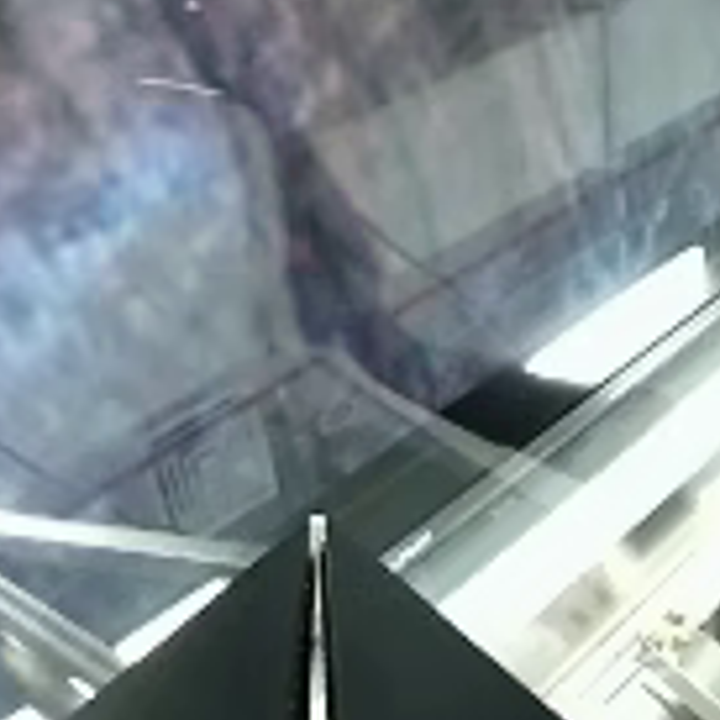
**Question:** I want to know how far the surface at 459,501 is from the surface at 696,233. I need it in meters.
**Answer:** 0.193 m.

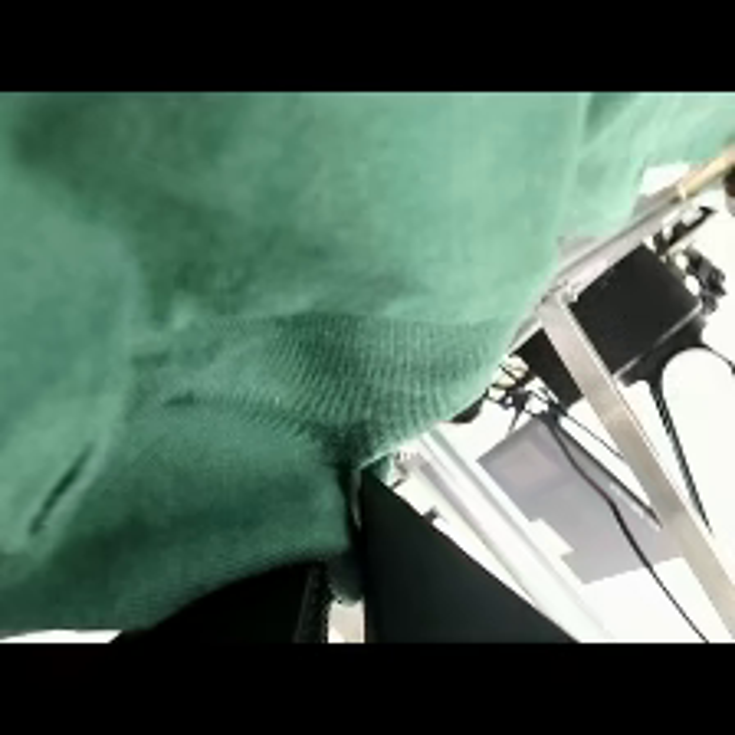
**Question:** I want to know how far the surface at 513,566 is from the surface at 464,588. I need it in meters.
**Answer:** 0.238 m.

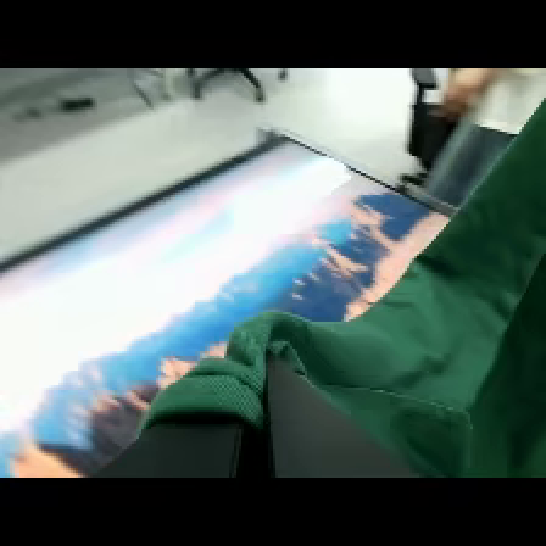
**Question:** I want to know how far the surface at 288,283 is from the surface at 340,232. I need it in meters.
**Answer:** 0.194 m.

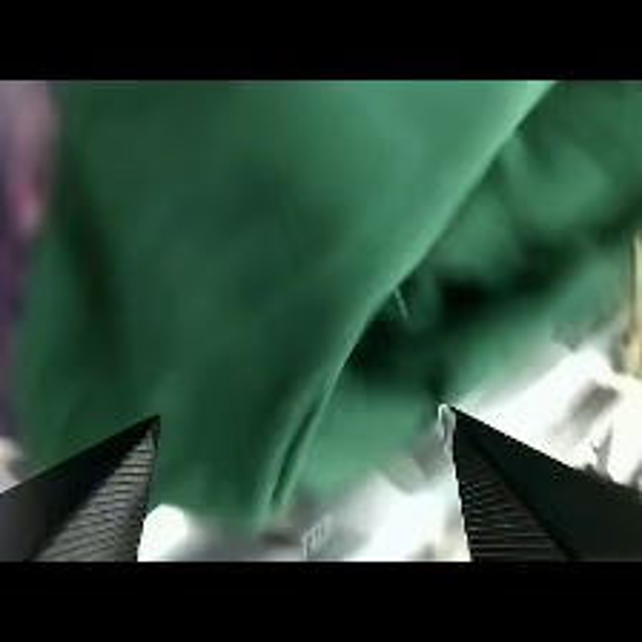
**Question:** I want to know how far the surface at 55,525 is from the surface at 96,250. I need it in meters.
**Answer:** 0.149 m.

